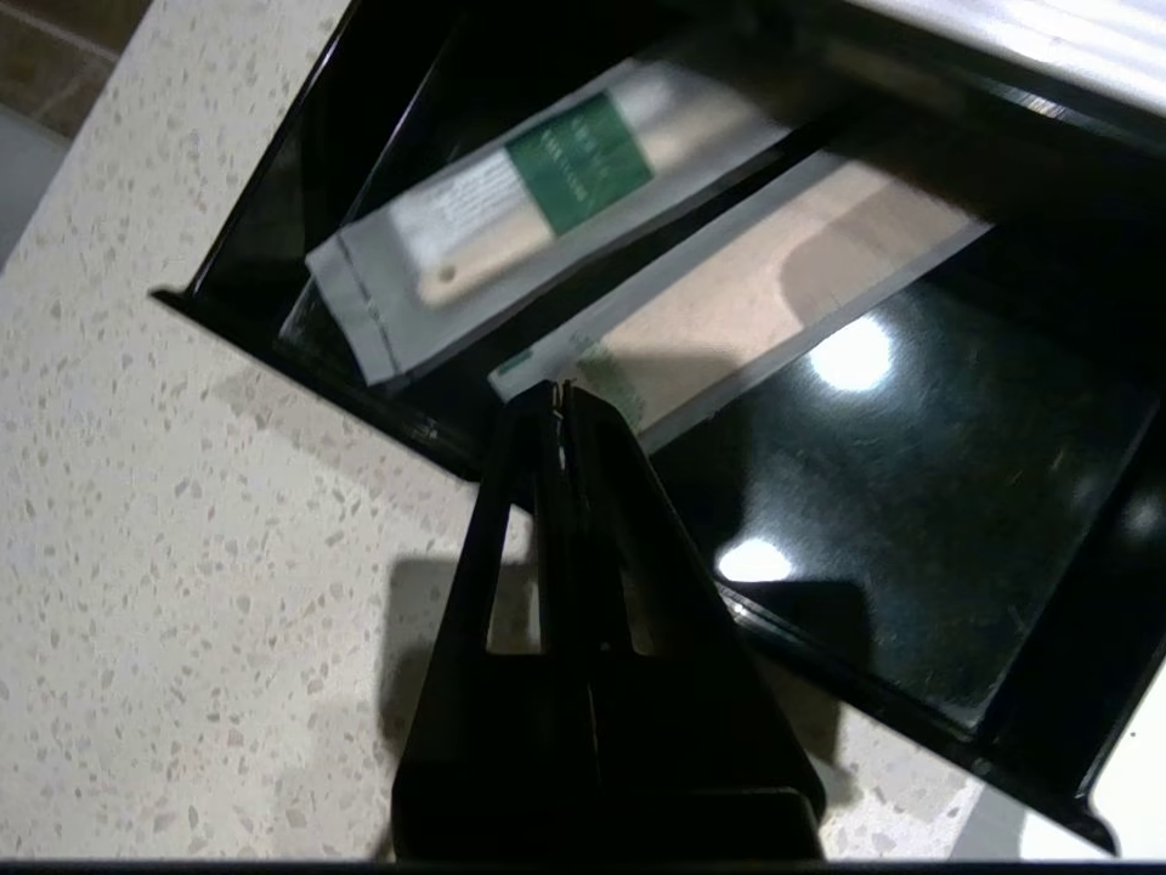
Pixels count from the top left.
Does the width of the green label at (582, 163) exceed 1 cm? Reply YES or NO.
YES.
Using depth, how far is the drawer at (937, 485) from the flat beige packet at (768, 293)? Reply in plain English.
approx 6.2 cm
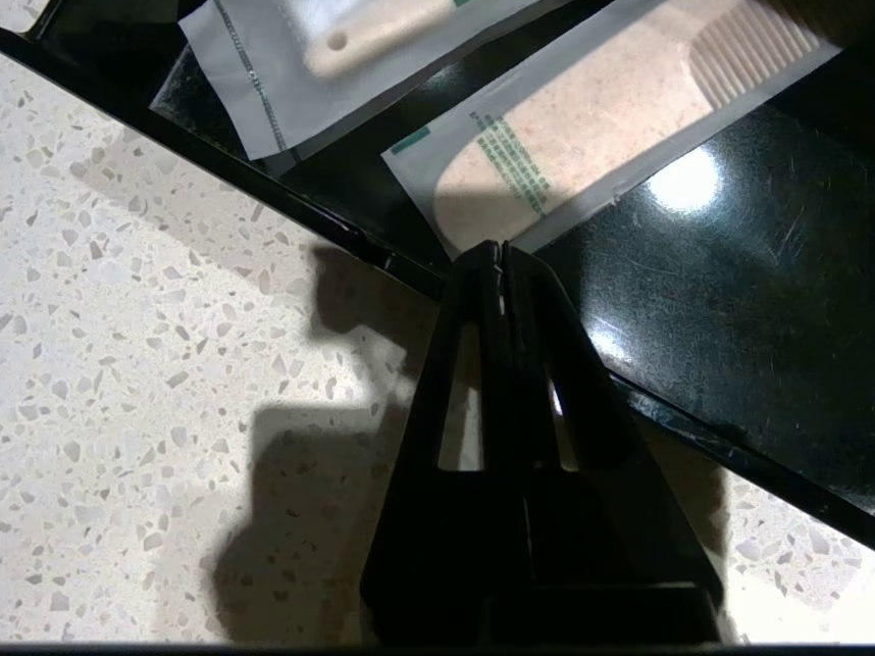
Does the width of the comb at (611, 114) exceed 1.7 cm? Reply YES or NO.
YES.
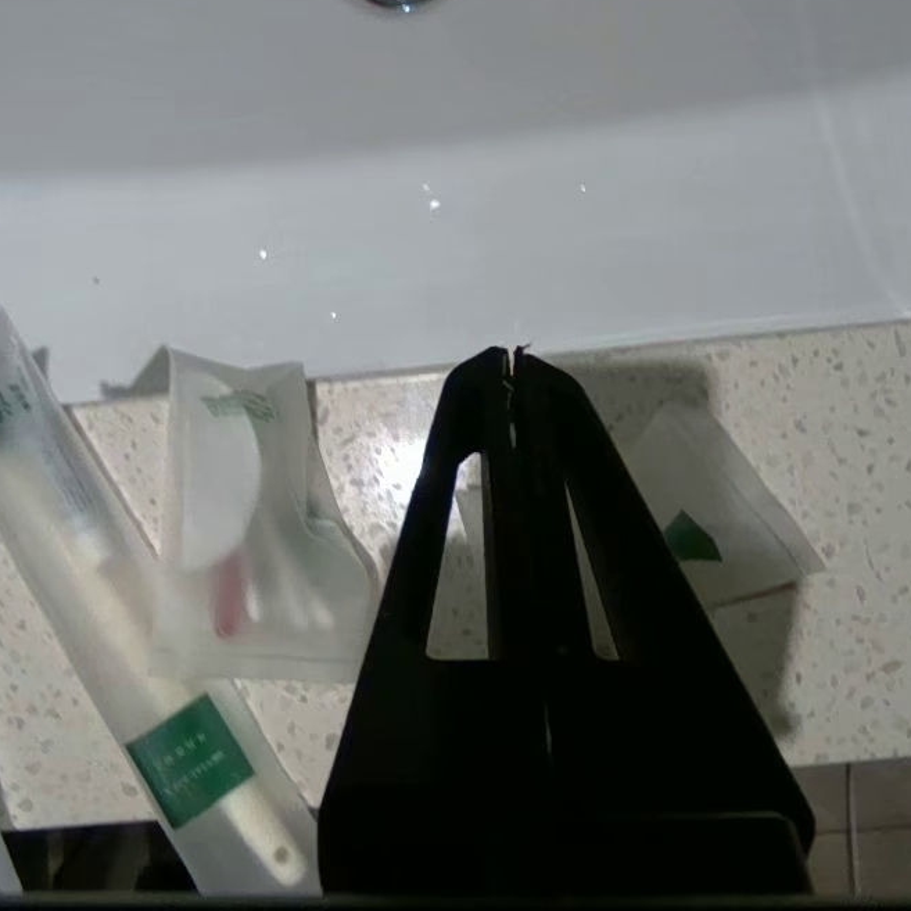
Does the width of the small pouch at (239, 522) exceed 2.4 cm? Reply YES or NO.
YES.
